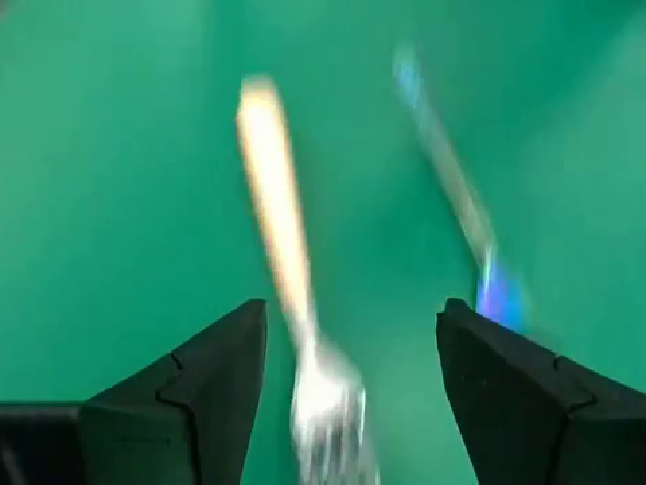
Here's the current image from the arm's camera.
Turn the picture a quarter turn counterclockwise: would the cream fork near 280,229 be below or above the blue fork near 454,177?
below
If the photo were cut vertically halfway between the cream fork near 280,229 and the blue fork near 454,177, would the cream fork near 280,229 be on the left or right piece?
left
